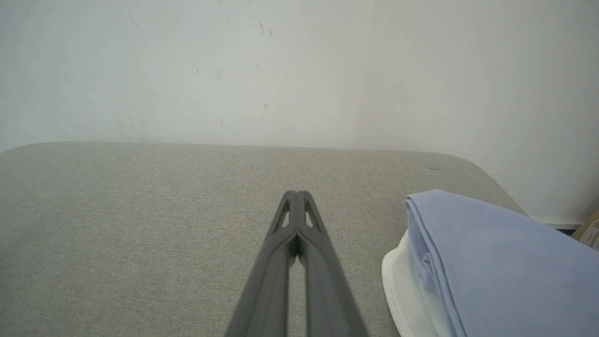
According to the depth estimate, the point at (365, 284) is 219 millimetres from the camera.
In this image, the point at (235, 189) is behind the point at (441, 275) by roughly 152 millimetres.
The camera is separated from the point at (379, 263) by 237 millimetres.
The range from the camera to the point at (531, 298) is 164 millimetres.
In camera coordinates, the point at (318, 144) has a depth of 614 millimetres.
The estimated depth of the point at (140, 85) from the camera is 582 millimetres.
